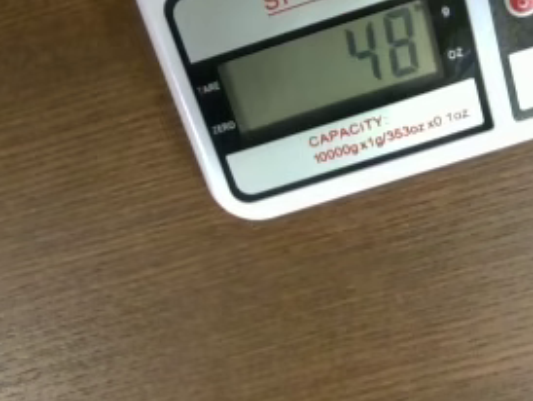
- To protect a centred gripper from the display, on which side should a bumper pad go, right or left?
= right
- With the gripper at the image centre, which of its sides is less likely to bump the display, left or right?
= left
